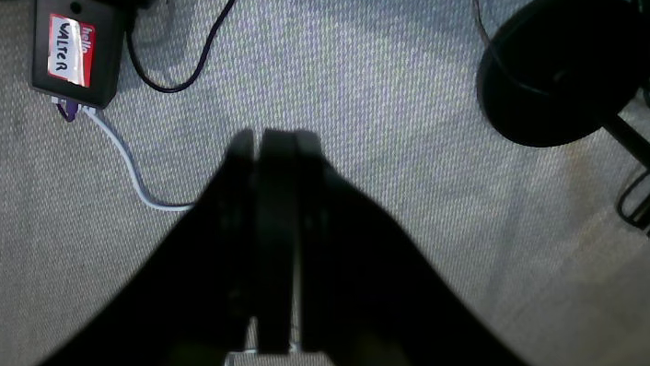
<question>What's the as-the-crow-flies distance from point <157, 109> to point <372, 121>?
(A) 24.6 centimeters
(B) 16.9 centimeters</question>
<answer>B</answer>
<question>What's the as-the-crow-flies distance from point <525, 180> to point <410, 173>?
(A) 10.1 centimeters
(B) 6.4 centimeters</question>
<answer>A</answer>
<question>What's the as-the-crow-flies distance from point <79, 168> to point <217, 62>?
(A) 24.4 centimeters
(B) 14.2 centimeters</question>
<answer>B</answer>
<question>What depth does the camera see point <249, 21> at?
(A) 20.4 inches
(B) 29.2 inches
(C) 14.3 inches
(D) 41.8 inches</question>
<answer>C</answer>
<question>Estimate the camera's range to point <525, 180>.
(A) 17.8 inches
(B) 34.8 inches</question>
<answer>A</answer>
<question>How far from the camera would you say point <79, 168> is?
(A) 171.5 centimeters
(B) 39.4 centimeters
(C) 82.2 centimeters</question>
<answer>B</answer>
